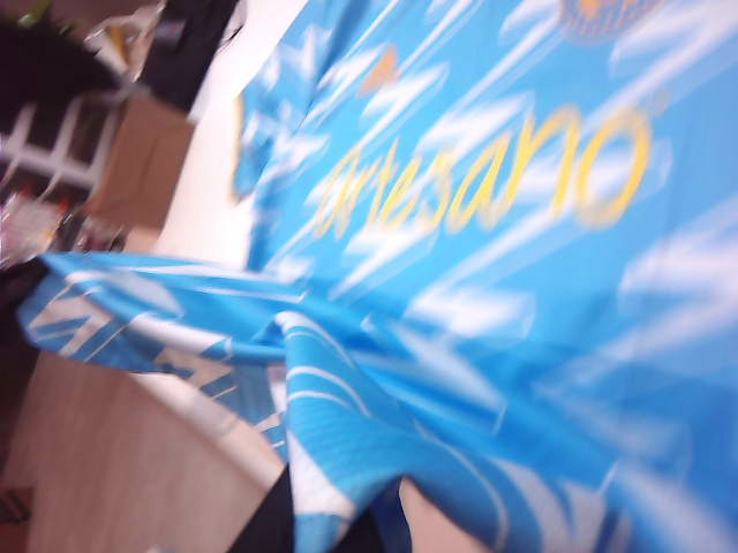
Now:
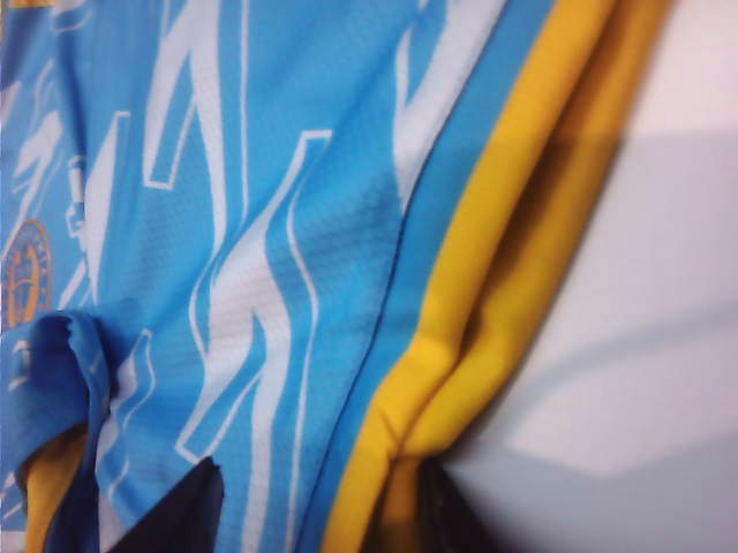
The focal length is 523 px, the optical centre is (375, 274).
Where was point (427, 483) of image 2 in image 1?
on the gripper
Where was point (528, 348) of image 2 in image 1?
out of view
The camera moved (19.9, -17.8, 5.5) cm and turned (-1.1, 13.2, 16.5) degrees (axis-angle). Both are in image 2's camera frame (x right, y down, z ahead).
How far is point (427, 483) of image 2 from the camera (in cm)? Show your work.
Same point in image 1: it moves with the camera, so can't triangulate
Estimated depth ≈ 9.1 cm
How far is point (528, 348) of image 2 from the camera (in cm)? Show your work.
Same point in image 1: out of view, so can't triangulate
Estimated depth ≈ 9.2 cm
